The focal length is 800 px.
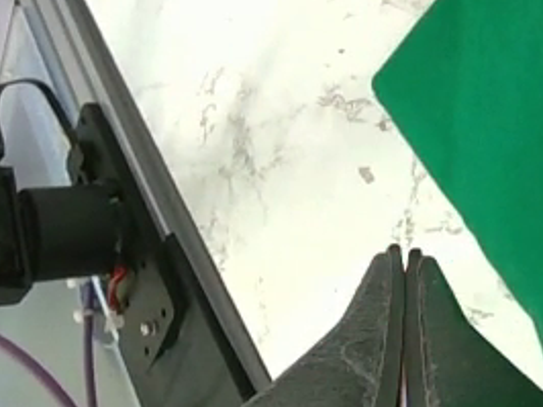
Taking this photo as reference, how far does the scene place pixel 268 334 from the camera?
0.44 m

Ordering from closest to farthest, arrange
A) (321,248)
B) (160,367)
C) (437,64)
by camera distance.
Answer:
1. (437,64)
2. (321,248)
3. (160,367)

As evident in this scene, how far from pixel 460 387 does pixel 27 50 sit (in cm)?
73.5

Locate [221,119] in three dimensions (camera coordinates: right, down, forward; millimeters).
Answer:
(-27, -48, 468)

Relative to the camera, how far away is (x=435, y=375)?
89 millimetres

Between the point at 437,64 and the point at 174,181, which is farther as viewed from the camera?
the point at 174,181

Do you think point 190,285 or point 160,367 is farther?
point 160,367

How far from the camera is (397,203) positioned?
34.0 cm

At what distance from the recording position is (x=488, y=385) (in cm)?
8.5

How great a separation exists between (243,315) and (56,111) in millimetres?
277

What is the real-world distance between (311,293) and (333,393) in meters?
0.32

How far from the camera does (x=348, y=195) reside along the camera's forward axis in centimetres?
36.9

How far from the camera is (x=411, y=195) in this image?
0.33 metres

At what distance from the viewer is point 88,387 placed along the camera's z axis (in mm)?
616

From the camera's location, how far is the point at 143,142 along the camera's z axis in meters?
0.56

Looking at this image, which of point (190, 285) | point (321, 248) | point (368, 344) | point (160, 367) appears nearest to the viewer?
point (368, 344)

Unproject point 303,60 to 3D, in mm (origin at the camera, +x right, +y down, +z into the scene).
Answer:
(16, -70, 394)

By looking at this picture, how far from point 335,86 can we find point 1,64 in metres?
0.55

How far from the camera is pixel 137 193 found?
55.8 cm

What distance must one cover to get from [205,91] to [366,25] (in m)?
0.15

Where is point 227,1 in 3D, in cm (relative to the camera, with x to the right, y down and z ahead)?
(-2.3, -11.3, 45.4)

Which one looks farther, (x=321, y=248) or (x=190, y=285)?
(x=190, y=285)

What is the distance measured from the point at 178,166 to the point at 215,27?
0.313 ft
